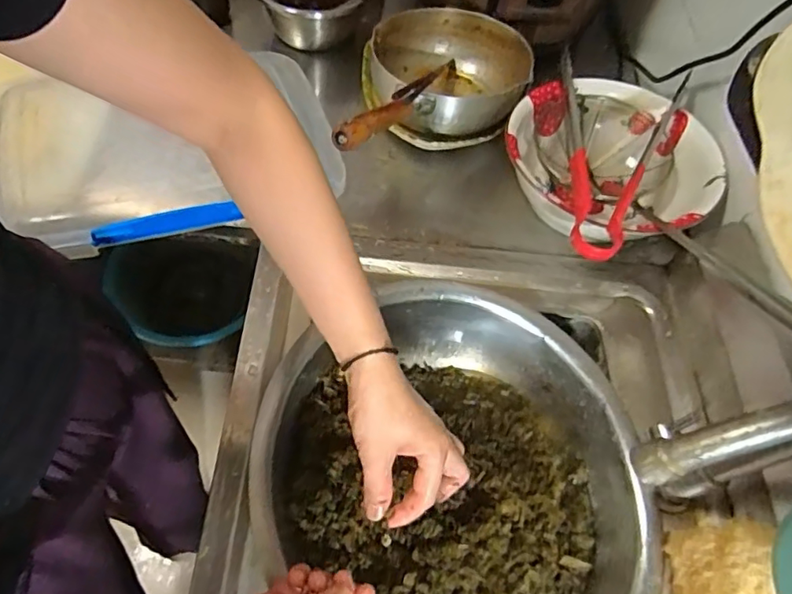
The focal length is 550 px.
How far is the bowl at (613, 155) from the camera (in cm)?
64.5
